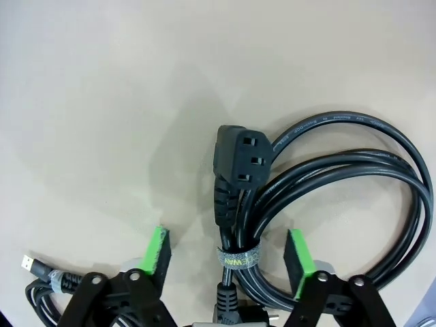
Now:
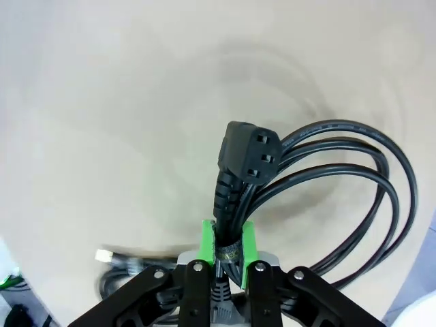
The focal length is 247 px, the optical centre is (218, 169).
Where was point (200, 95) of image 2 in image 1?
[110, 54]
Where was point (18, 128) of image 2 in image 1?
out of view
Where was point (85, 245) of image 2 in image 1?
[14, 248]
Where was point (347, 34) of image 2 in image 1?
out of view
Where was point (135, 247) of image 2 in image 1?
[58, 258]
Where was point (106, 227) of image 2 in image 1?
[27, 230]
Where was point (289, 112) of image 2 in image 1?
[242, 74]
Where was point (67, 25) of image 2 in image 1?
out of view
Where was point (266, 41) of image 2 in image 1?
out of view
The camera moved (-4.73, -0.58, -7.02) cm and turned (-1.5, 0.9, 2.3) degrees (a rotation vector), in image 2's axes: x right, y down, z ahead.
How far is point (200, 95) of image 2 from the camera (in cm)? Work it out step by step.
Same point in image 1: (110, 54)
Lens distortion: too large to triangulate
Depth by eye ≈ 17.9 cm
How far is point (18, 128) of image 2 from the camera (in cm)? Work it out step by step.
Same point in image 1: out of view, so can't triangulate
Depth by eye ≈ 18.4 cm
